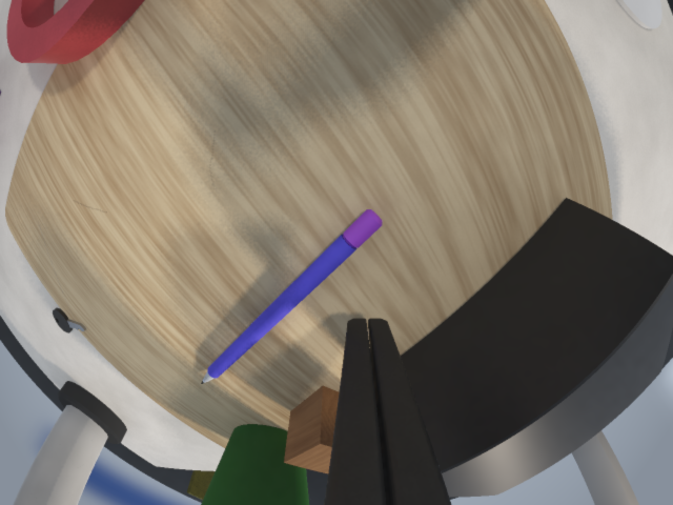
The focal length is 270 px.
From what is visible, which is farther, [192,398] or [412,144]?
[192,398]

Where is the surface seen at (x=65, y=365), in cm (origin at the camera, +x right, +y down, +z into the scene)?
(-26.1, 10.9, 15.6)

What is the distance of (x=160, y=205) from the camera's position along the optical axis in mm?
94

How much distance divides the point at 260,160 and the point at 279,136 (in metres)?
0.011

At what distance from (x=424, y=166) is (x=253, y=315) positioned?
9.3 centimetres

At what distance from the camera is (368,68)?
0.247 ft

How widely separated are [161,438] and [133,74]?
30.1 centimetres

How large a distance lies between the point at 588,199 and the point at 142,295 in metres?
0.225

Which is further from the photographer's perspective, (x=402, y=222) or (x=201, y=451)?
(x=201, y=451)

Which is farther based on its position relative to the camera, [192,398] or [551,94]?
[192,398]

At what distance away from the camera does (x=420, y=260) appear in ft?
0.344

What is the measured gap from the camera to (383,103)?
0.263ft

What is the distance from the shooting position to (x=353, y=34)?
7.0cm

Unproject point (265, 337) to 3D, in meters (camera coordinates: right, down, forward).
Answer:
(-0.033, 0.040, 0.122)

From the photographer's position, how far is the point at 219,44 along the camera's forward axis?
0.070 m

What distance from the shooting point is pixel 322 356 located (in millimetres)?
127

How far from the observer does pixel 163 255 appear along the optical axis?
10.4 centimetres

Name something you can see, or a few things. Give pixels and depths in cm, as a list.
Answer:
- key (66, 321): 12.3 cm
- cube (312, 430): 11.7 cm
- box (544, 351): 6.7 cm
- cup (257, 470): 12.4 cm
- pen (299, 290): 10.2 cm
